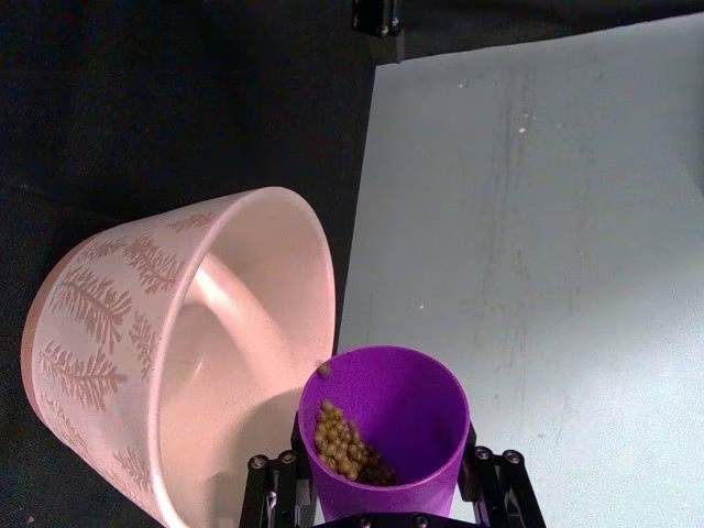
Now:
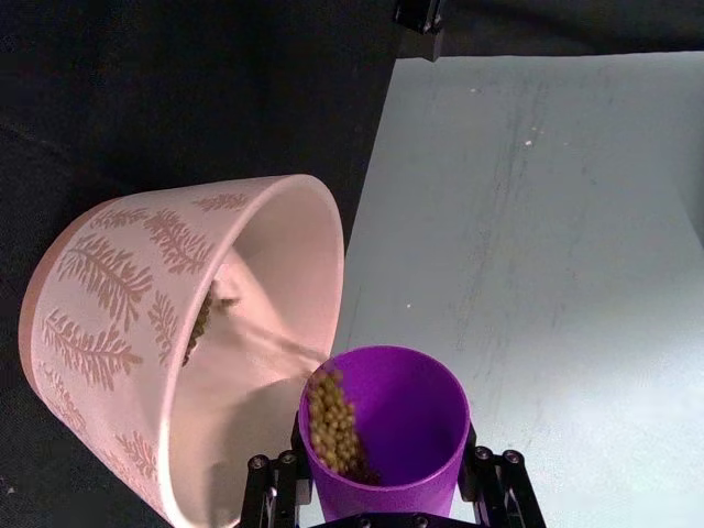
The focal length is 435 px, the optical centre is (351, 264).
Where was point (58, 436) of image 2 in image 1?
[72, 464]
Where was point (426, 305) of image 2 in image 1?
[439, 304]
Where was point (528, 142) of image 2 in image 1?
[522, 129]
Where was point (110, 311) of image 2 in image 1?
[96, 336]
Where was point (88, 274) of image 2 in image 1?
[76, 304]
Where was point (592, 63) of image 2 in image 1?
[576, 43]
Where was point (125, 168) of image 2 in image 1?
[109, 202]
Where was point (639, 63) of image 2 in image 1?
[625, 37]
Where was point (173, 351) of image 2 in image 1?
[152, 366]
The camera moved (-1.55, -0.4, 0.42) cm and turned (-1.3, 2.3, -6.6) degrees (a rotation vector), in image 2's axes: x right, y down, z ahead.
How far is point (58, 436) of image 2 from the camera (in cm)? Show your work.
Match in image 1: (72, 464)
Lens distortion: small
Without the rotation = (72, 464) rotated by (1.3, -2.3, 6.6) degrees = (28, 423)
Parallax in x = 28 − 58 = -30 px
Pixels from centre = 28 − 351 = -323 px
Depth = (focal length × move right − pixels from centre × move ahead) / parallax = (435 × (-1.55) − (-323) × 0.42) / (-30) = (-674.25 − (-135.66)) / (-30) = -538.59 / (-30) = 18.0 cm
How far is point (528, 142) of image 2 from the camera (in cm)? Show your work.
Match in image 1: (522, 129)
Lens distortion: small
Without the rotation = (522, 129) rotated by (1.3, -2.3, 6.6) degrees = (518, 140)
Parallax in x = 518 − 528 = -10 px
Pixels from centre = 518 − 351 = 167 px
Depth = (focal length × move right − pixels from centre × move ahead) / parallax = (435 × (-1.55) − 167 × 0.42) / (-10) = (-674.25 − 70.14) / (-10) = -744.39 / (-10) = 74.4 cm
